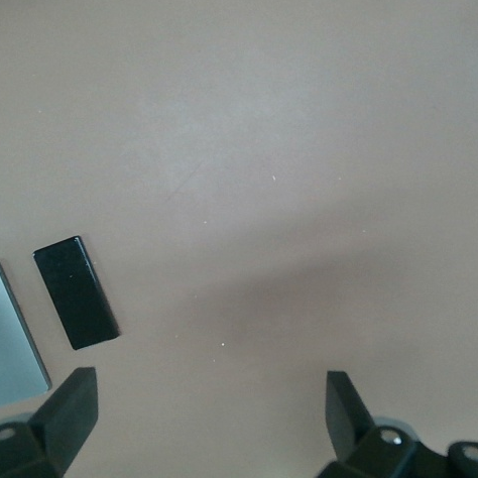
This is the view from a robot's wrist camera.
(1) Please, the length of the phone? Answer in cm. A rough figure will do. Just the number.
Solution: 16
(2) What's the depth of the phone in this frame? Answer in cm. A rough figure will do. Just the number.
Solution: 56
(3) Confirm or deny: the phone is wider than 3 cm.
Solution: yes
